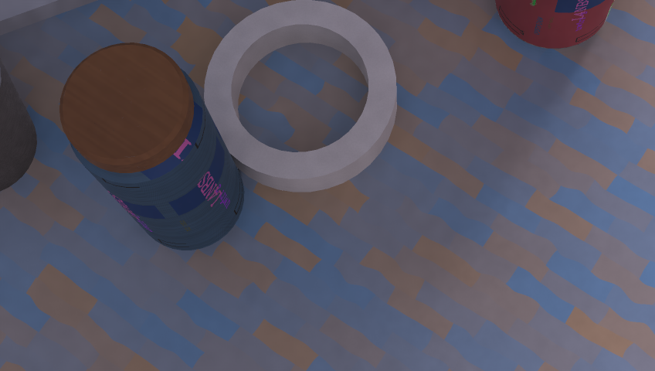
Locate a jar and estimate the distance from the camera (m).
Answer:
(152, 144), 0.435 m

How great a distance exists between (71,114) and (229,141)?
13.5 cm

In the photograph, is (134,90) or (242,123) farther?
(242,123)

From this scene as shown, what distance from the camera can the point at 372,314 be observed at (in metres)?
0.554

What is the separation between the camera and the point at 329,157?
557 mm

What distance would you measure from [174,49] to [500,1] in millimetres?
190

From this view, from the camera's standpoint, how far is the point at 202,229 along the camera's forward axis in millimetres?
538

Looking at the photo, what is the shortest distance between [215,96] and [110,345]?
14.7 centimetres

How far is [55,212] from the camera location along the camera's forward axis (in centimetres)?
58.5

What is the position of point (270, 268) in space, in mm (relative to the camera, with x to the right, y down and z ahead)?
(-31, 45, 566)

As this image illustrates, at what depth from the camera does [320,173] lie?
1.820ft

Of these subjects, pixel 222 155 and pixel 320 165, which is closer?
pixel 222 155

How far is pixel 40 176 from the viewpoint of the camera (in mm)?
592

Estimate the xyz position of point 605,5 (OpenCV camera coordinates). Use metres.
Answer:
(0.148, -0.096, 0.553)

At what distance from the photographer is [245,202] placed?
57.9cm

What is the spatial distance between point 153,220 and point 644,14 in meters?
0.302

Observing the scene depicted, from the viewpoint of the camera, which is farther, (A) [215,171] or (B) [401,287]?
(B) [401,287]

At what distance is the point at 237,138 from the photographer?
22.22 inches
